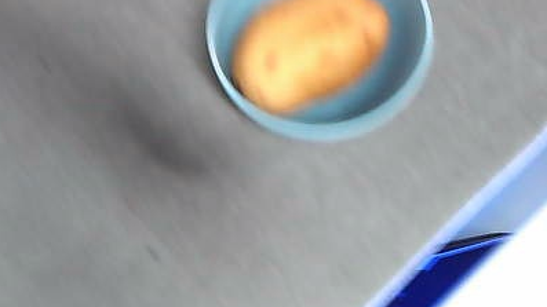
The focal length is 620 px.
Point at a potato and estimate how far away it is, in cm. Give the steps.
Pixel: (318, 36)
Edge pixels: (234, 79), (384, 9)
Apparent size = √((384 − 234)² + (79 − 9)²) = 166 px
True size ≈ 9.5 cm
Depth = focal length × true size / apparent size = 620 × 9.5 / 166 = 35.5 cm
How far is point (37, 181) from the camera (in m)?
0.391
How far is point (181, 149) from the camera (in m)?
0.392
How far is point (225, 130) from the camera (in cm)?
39.4
